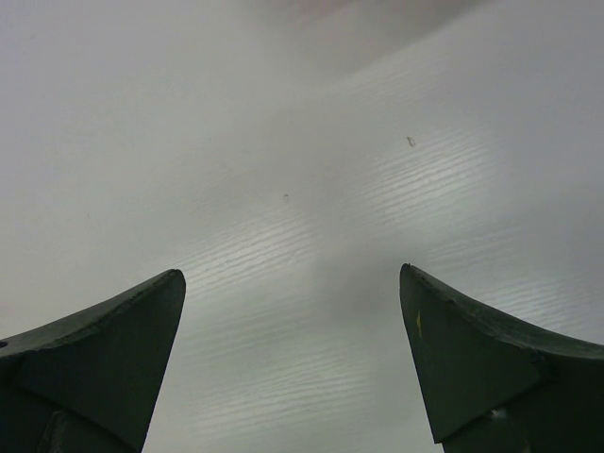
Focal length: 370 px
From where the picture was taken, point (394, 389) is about 24.1 centimetres away.
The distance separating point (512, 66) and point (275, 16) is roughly 16.6 centimetres.
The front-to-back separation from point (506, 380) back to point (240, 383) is 19.2 centimetres.
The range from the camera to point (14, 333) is 30.6 centimetres.
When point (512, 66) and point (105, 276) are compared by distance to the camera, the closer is point (512, 66).
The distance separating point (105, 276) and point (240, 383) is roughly 13.5 centimetres.
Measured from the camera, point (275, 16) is 27.0 centimetres away.
